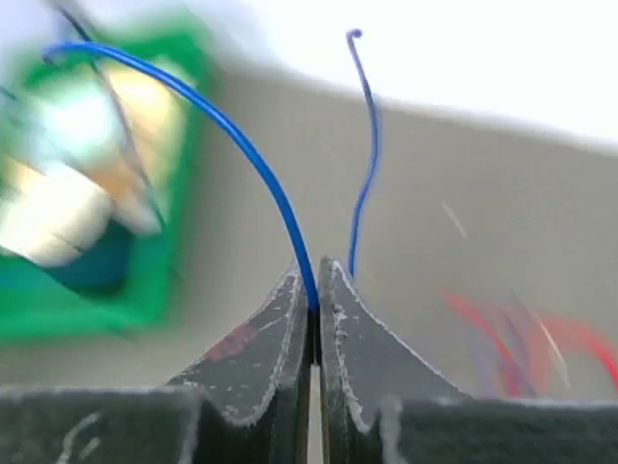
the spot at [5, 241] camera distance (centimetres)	51.6
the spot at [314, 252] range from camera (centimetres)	56.6
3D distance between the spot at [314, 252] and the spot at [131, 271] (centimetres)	17.0
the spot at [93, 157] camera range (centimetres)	61.8
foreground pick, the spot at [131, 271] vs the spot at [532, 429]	spot at [532, 429]
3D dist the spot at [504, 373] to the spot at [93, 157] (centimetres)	42.8
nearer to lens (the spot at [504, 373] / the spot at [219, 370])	spot at [219, 370]
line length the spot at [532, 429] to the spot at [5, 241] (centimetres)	54.7
